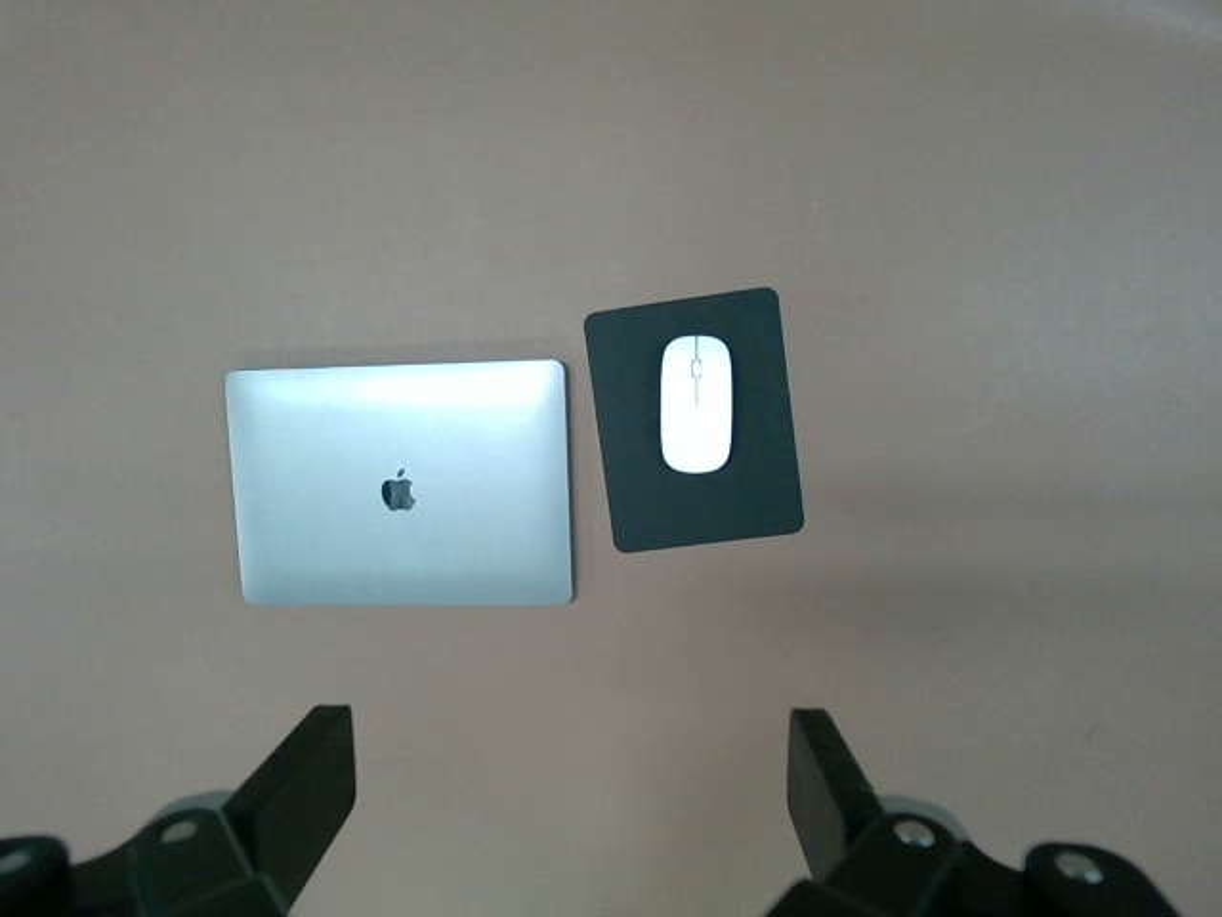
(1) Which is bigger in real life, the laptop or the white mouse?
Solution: the laptop
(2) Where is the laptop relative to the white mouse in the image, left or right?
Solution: left
